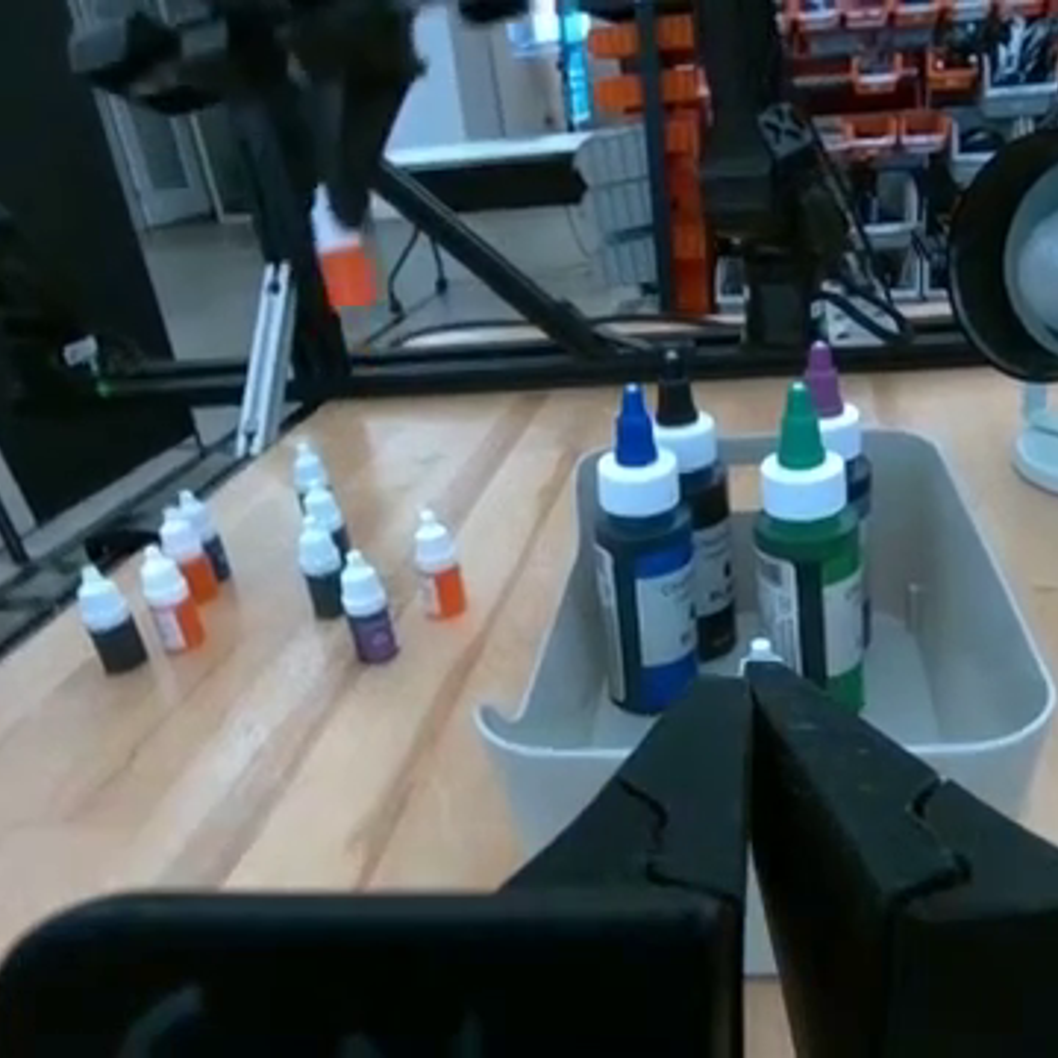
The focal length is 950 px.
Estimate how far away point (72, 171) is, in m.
2.616
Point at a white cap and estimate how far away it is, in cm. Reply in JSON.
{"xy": [362, 592], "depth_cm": 39.5}
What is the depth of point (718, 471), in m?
0.345
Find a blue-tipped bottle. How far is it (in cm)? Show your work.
Location: (642, 527)
Edges: (597, 551), (691, 547)
Apparent size = √((691 − 597)² + (551 − 547)²) = 94 px
True size ≈ 3.1 cm
Distance = focal length × true size ÷ apparent size = 950 × 3.1 ÷ 94 = 31.3 cm
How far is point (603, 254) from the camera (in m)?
2.726
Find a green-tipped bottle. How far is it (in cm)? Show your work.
Location: (806, 539)
Edges: (756, 550), (859, 545)
Apparent size = √((859 − 756)² + (550 − 545)²) = 103 px
True size ≈ 3.3 cm
Distance = focal length × true size ÷ apparent size = 950 × 3.3 ÷ 103 = 30.4 cm
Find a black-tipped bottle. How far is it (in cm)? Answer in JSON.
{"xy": [683, 424], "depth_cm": 34.2}
